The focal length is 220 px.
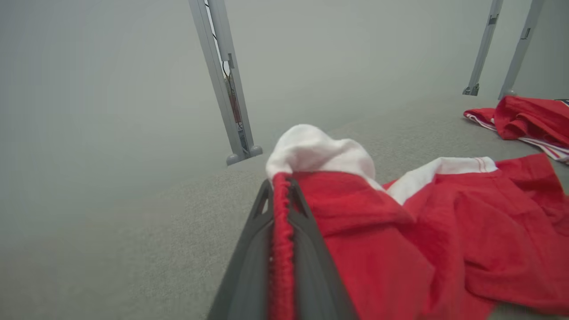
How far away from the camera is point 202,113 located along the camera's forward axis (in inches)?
22.52

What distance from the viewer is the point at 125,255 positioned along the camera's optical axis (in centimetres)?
22.8

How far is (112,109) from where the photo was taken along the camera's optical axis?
48.6 cm

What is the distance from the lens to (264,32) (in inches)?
21.43

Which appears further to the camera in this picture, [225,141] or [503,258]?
[225,141]

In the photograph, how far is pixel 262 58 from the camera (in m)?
0.574

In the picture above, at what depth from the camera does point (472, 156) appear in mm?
280

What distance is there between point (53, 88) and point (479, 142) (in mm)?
783

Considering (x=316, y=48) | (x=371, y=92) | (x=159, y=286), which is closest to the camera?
(x=159, y=286)

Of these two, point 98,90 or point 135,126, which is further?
point 135,126

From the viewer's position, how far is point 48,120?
446 millimetres

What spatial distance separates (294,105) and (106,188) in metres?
0.571

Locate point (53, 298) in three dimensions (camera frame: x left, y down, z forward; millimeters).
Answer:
(225, 130, 194)

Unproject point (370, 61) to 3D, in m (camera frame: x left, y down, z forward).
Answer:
(-0.277, -0.338, 0.698)

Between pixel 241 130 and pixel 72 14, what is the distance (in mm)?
421

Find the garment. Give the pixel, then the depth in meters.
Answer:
[445,231], 0.140 meters

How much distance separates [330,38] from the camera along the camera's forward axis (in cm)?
61.2

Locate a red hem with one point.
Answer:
[281, 231]

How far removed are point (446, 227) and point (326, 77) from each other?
2.016ft
